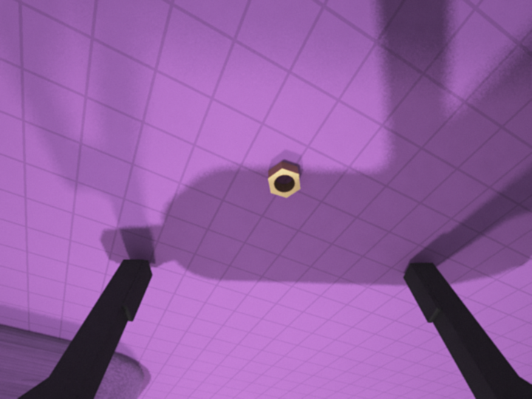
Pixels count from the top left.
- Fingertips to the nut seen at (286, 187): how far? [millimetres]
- 41 millimetres
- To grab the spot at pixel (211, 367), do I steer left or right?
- left
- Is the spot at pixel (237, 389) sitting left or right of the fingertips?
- left
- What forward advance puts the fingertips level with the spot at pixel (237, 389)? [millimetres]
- 7 millimetres
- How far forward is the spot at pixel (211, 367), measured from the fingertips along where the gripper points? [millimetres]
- 7 millimetres
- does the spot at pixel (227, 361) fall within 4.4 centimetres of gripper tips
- no
